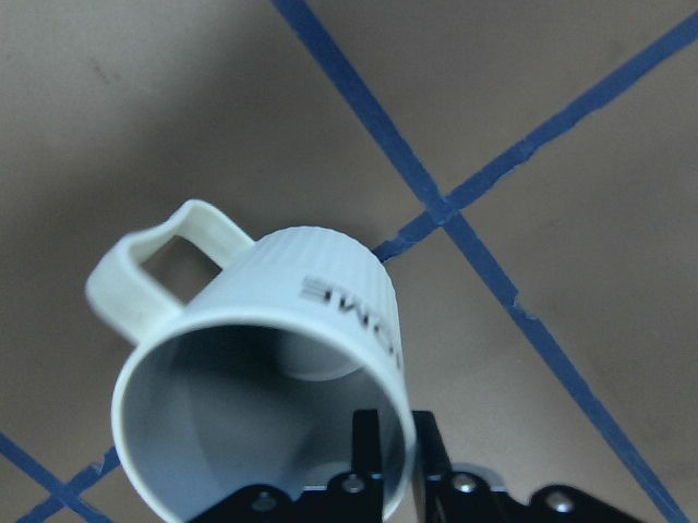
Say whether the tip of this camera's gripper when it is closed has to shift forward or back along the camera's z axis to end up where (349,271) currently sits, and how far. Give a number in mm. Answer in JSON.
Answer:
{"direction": "forward", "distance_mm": 22}

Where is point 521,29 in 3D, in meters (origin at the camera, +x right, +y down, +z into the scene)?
(0.066, -0.091, 0.198)

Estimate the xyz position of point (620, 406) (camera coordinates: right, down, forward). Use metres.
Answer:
(0.136, 0.073, 0.256)

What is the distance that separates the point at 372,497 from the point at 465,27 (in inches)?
6.76

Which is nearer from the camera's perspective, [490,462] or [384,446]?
[384,446]

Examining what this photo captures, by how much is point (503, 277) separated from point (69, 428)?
0.223 metres

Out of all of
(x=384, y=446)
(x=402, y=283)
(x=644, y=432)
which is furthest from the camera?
(x=644, y=432)

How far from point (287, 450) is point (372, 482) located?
8.5 centimetres

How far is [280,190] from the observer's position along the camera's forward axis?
215mm

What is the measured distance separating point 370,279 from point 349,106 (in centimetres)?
7.1

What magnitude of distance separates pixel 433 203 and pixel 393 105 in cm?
4.5

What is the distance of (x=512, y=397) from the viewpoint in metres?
0.252

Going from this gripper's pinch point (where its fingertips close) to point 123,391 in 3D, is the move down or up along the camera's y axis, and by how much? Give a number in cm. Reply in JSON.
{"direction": "up", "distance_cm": 2.1}

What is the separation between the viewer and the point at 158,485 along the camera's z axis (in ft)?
0.484

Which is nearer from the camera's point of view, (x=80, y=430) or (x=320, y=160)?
(x=320, y=160)

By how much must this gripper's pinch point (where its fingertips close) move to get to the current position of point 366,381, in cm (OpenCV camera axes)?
(-0.6, -0.6, 6.1)

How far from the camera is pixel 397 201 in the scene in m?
0.218

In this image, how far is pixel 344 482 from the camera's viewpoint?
0.374 ft

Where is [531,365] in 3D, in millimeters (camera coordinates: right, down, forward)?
(88, 50, 247)

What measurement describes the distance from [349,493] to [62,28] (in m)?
0.196

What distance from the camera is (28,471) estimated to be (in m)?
0.256

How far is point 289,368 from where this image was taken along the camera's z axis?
23.6 cm

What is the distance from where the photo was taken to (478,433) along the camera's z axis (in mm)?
259

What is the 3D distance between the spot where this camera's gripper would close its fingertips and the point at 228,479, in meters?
0.057

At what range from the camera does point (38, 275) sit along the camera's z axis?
22.4 cm

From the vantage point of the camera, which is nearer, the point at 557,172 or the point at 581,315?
the point at 557,172

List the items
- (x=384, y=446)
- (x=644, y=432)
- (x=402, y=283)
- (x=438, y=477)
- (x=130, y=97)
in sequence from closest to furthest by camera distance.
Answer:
(x=438, y=477), (x=384, y=446), (x=130, y=97), (x=402, y=283), (x=644, y=432)
